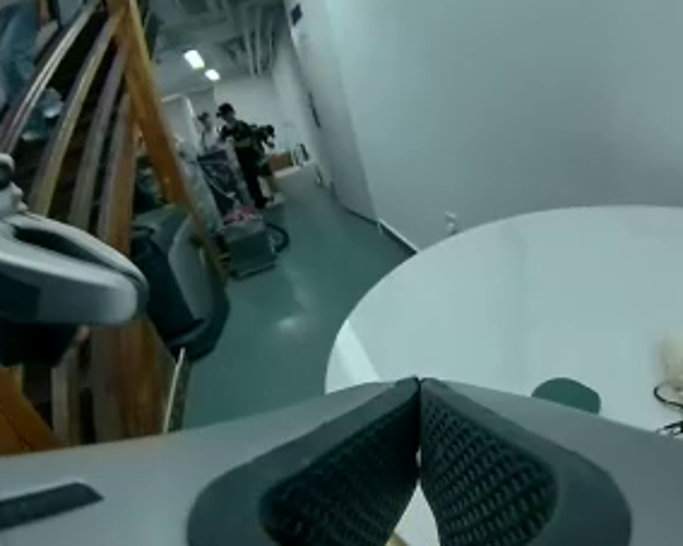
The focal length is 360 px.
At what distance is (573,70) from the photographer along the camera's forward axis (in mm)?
560

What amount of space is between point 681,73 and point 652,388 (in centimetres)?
50.0

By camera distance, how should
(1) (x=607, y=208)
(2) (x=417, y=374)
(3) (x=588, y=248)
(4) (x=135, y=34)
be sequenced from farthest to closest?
(4) (x=135, y=34) → (1) (x=607, y=208) → (3) (x=588, y=248) → (2) (x=417, y=374)

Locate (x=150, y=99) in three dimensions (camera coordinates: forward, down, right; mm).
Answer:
(2071, -1025, -1245)

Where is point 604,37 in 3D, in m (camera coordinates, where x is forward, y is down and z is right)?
(0.450, -0.418, 0.462)

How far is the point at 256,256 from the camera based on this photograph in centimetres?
264.6

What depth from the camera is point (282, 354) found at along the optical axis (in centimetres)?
177.9

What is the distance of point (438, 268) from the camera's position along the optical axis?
51.3cm

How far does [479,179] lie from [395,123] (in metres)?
0.698

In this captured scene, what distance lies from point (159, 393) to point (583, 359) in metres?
1.574

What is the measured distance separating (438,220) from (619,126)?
3.505 feet

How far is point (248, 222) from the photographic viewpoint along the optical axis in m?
2.548

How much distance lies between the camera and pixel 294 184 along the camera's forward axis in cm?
460.5

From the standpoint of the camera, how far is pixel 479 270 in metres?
0.470

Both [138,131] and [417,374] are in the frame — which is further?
[138,131]

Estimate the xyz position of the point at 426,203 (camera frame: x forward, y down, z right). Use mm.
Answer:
(1644, -324, 395)

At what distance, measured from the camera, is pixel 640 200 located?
53.2 centimetres

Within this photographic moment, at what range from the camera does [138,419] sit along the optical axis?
4.030 feet

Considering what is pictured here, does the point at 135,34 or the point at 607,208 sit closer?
the point at 607,208

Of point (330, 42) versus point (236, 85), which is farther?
point (236, 85)

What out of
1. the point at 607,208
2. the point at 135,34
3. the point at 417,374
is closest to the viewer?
the point at 417,374

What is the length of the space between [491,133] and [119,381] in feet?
4.759

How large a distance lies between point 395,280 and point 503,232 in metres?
0.194
